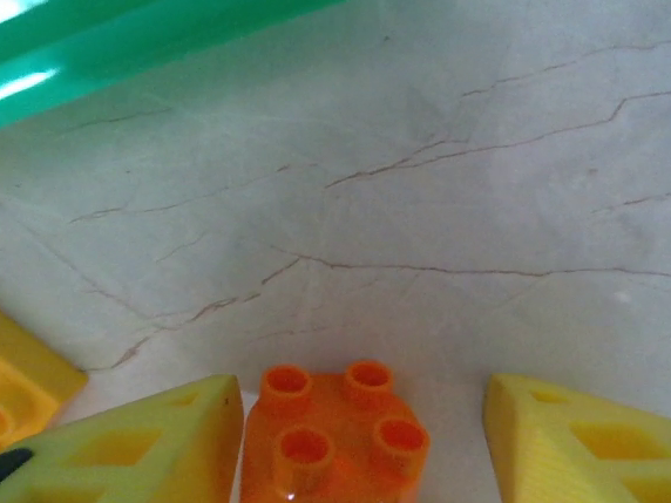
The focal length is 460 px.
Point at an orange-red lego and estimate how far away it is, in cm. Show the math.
Position in the image: (311, 428)
Endpoints: (245, 432), (426, 432)
Apparent size = 426 - 245 = 181 px
Actual size ≈ 3.1 cm
Depth = focal length × actual size / apparent size = 460 × 3.1 / 181 = 7.9 cm
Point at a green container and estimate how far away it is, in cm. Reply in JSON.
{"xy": [82, 14], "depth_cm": 8.0}
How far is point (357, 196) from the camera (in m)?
0.084
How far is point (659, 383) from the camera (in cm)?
8.7
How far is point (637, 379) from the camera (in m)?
0.087
